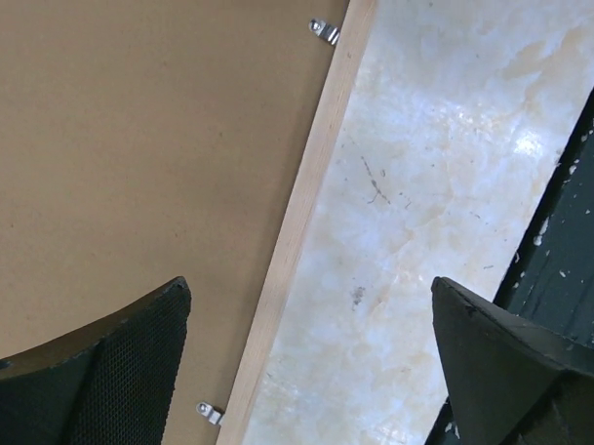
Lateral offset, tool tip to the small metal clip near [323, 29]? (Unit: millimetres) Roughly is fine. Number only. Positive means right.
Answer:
7
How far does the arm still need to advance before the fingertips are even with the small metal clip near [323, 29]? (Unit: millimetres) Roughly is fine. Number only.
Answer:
162
